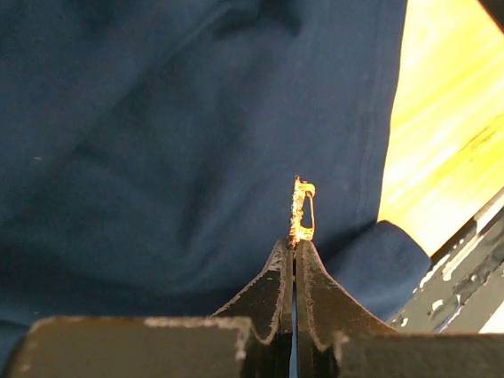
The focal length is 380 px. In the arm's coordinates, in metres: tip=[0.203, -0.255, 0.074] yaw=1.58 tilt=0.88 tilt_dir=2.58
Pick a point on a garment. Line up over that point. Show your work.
Garment: pixel (130, 109)
Going straight down, the gripper lands at: (226, 215)
Error right in the image ≈ -0.045 m
Error up in the image ≈ 0.052 m
Image right, in the arm's axes = (cos(yaw), sin(yaw)) = (cos(1.58), sin(1.58)) = (-0.009, 1.000)
Image up, in the arm's axes = (-sin(yaw), cos(yaw)) = (-1.000, -0.009)
Move = error right × image right + error up × image up = -0.045 × (-0.009, 1.000) + 0.052 × (-1.000, -0.009) = (-0.052, -0.045) m
Target = tip + move = (0.203, -0.255) + (-0.052, -0.045) = (0.151, -0.300) m
Distance to move = √((-0.052)² + (-0.045)²) = 0.069 m
Lined up before moving (within 0.02 m)? 0.069 ≥ 0.02, so no
